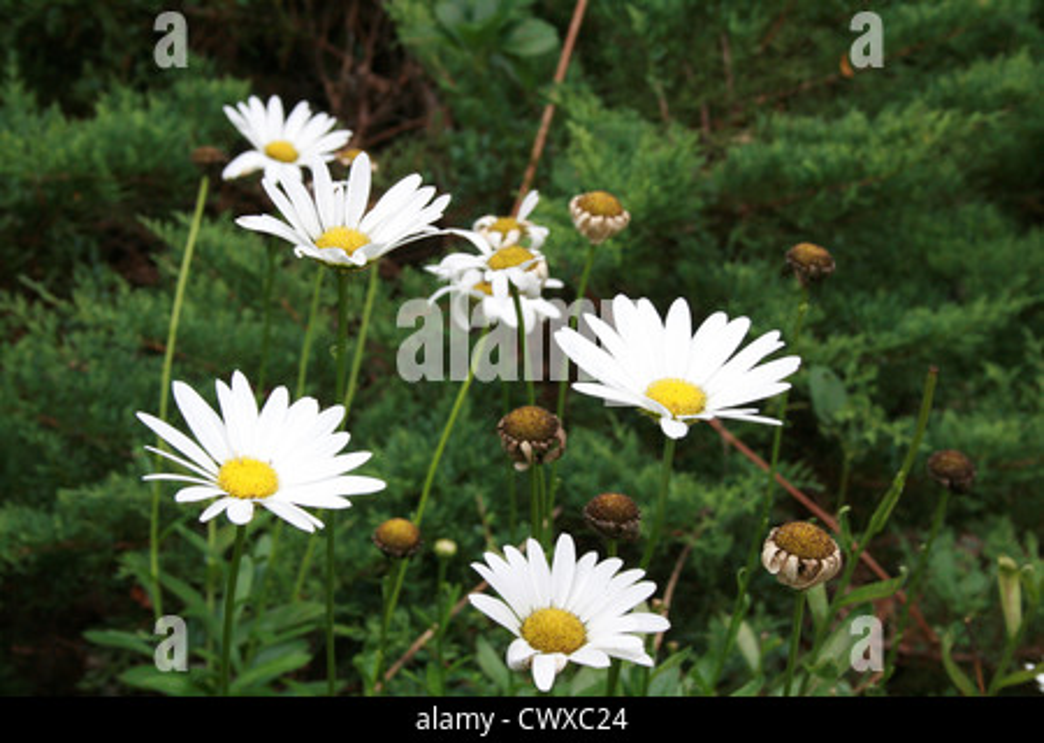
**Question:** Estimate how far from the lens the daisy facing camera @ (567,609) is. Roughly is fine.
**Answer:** About 19 in.

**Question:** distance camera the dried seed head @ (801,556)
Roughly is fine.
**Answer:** About 19 in.

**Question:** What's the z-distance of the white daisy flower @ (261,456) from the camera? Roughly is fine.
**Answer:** About 19 in.

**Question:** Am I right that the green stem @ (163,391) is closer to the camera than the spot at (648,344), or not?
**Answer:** No.

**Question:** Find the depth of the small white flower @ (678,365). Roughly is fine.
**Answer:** About 20 in.

